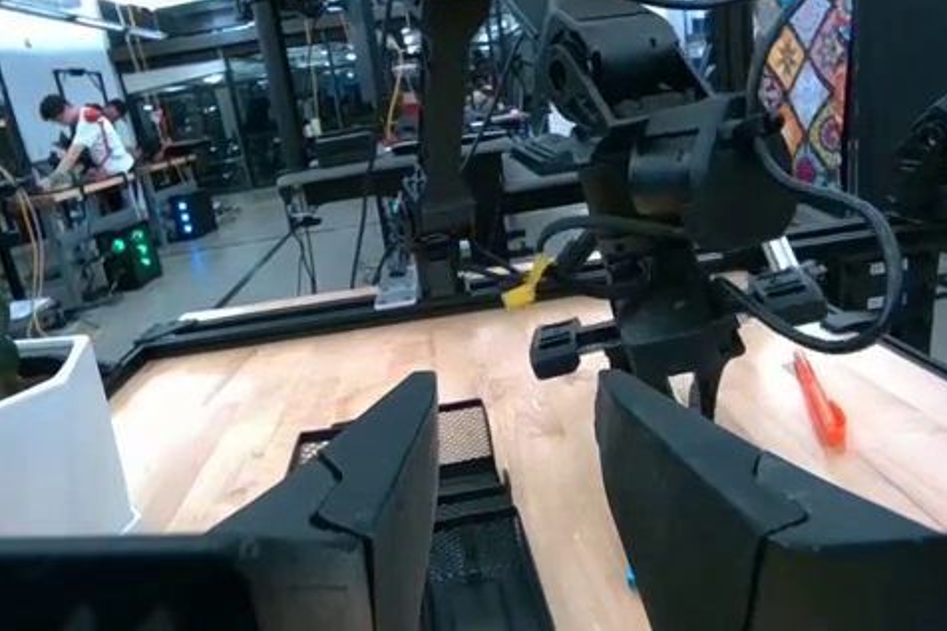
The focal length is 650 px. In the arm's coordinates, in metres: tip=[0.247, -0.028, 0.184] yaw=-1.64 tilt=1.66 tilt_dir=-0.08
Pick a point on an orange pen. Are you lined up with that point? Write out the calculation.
Orange pen: at (828, 419)
Spot straight below the gripper: below the picture
Gap right in the picture ~ 0.215 m
Gap up in the picture ~ 0.289 m
Picture right, in the arm's axes = (cos(yaw), sin(yaw)) = (cos(-1.64), sin(-1.64)) = (-0.069, -0.998)
Picture up, in the arm's axes = (-sin(yaw), cos(yaw)) = (0.998, -0.069)
Move = gap right * picture right + gap up * picture up = 0.215 * (-0.069, -0.998) + 0.289 * (0.998, -0.069) = (0.274, -0.235) m
Target = tip + move = (0.247, -0.028) + (0.274, -0.235) = (0.521, -0.263) m
Length of the move = sqrt(0.274**2 + (-0.235)**2) = 0.361 m
Lined up (within 0.02 m)? 0.361 >= 0.02, so no
